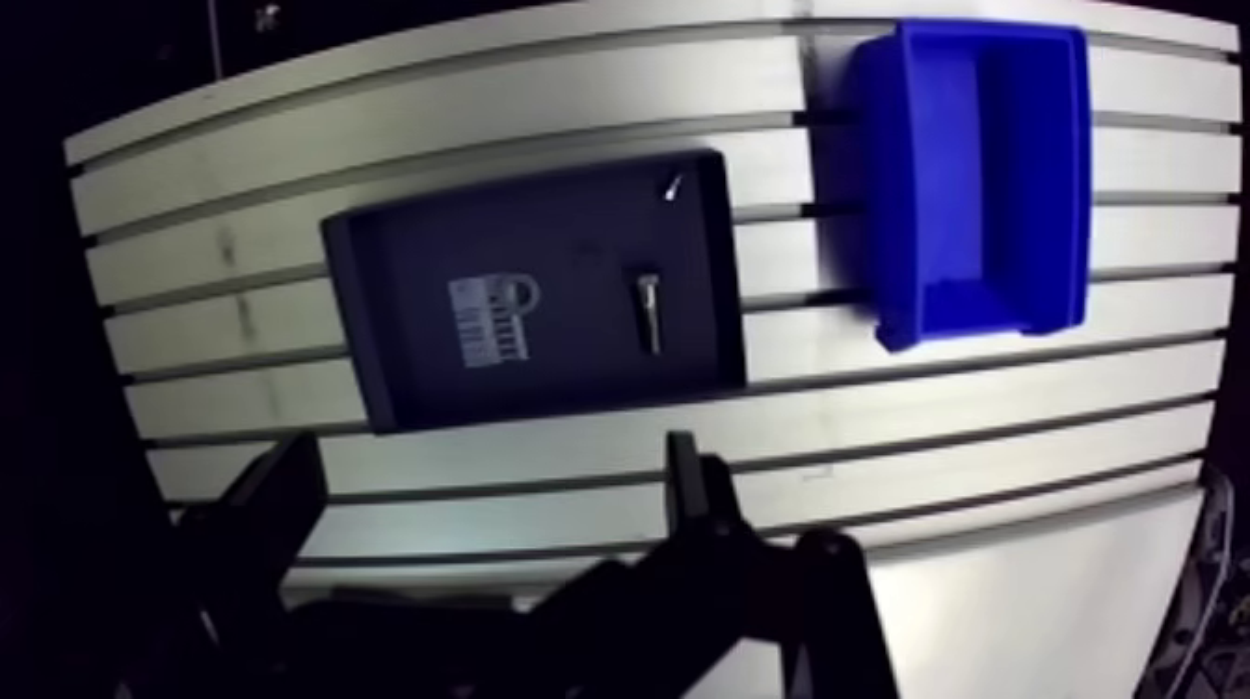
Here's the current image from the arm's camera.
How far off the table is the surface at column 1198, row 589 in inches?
Approximately 0.8 inches
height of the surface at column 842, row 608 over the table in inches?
Approximately 11.6 inches
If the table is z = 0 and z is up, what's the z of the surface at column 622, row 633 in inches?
Approximately 11.9 inches
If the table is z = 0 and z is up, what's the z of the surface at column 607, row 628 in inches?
Approximately 11.9 inches
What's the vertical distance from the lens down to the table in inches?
Approximately 14.8 inches
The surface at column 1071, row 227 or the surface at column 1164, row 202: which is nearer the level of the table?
The surface at column 1164, row 202
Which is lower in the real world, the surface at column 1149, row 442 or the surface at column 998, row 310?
The surface at column 1149, row 442
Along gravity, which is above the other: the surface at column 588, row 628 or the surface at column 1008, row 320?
The surface at column 588, row 628
